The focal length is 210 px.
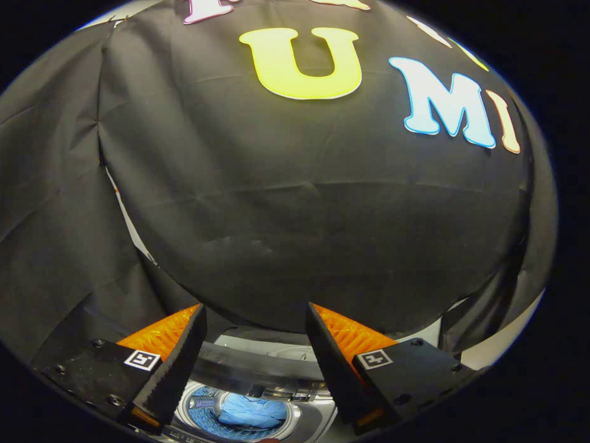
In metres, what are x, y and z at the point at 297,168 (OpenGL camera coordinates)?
(0.010, 0.167, -0.549)

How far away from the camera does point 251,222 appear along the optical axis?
2.018 feet

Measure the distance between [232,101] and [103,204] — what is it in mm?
509

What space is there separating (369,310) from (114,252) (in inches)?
38.81

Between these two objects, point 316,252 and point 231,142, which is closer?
point 231,142

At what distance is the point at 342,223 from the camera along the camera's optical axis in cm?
61.2

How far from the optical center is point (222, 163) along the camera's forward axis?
53.0 cm

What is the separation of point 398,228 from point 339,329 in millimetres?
584

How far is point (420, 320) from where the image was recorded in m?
0.79

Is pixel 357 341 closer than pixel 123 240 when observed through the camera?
Yes

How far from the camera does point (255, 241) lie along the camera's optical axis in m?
0.64

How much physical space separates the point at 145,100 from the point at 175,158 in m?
0.24

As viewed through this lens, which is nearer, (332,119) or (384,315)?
(332,119)

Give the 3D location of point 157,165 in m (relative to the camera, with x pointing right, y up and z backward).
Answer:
(-0.382, 0.191, -0.476)

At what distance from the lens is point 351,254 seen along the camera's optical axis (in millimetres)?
651

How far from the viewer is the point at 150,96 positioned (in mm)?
365

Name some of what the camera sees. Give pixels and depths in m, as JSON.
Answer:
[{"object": "black cloth wall", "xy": [293, 214], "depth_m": 0.609}]

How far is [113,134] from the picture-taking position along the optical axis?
372mm
